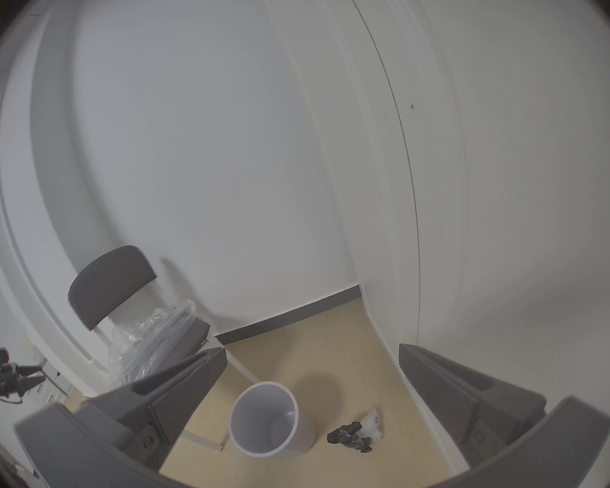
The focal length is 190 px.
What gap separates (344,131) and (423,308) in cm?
32.6

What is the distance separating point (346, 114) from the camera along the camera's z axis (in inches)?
10.46

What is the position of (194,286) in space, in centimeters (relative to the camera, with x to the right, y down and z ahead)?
(-57.0, 20.8, 85.8)

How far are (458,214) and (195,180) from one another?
0.845m

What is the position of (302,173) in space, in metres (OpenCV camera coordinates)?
(-0.010, -0.292, 0.746)

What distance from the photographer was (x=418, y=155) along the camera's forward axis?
0.516ft

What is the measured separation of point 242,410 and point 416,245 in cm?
67.8

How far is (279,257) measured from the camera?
86.8cm

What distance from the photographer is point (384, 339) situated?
58.7 centimetres

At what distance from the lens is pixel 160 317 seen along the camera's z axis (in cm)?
58.6

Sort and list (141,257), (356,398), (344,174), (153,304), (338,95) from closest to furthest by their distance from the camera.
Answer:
(338,95) < (344,174) < (356,398) < (141,257) < (153,304)

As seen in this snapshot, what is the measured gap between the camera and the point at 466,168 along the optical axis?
4.26 inches

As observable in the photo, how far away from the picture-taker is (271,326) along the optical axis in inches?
39.87

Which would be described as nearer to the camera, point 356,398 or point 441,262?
point 441,262

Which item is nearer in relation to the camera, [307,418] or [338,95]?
[338,95]

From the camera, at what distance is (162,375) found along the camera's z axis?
4.9cm

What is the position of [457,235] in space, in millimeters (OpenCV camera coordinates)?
(142, -10, 143)

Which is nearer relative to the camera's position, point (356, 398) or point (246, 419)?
point (246, 419)

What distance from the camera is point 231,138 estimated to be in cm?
65.6

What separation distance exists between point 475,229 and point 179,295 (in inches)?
44.77

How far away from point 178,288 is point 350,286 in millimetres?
922

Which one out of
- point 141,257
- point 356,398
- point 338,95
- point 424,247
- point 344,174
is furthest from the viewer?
point 141,257

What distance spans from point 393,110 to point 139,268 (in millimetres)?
960
